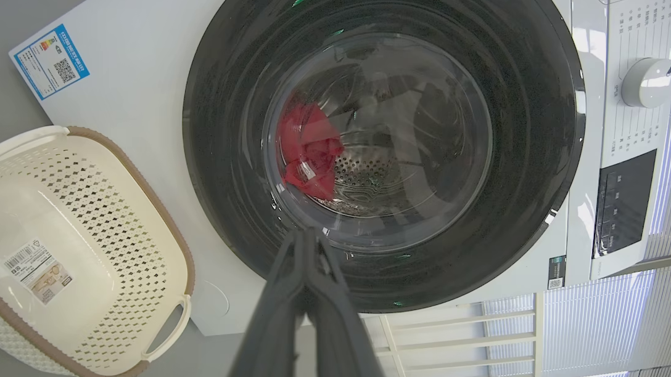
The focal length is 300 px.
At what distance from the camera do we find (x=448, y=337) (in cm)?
132.8

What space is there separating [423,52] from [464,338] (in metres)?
1.350

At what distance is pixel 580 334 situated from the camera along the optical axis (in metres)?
1.338

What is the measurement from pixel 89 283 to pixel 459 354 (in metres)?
1.455

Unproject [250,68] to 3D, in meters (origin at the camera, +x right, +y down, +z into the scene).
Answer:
(-0.093, -0.132, 0.320)

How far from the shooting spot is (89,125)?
15.33 inches

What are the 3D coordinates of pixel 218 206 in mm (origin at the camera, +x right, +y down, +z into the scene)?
(-155, 25, 385)

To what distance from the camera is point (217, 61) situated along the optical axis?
1.018ft

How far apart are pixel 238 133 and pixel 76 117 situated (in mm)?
253

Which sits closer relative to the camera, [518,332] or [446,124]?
[446,124]

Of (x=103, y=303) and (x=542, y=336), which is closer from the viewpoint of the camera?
(x=103, y=303)

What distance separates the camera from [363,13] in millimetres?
306

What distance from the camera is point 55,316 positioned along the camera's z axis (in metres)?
0.357

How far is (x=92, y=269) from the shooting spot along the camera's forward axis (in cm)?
42.2

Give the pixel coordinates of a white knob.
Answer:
[649, 81]

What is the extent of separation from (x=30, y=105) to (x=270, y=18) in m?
0.392

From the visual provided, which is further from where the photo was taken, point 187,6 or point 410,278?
point 410,278

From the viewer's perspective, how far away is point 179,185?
1.389ft
